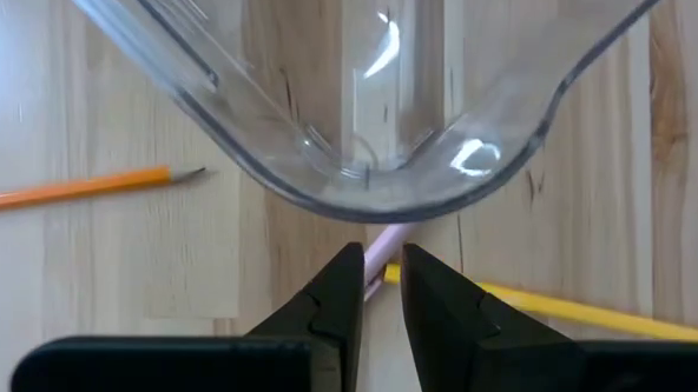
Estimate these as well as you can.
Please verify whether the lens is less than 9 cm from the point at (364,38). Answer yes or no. No.
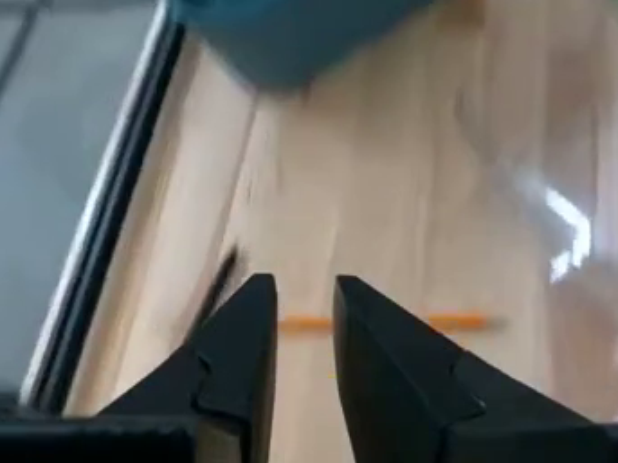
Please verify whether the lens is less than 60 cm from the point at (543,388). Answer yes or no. Yes.
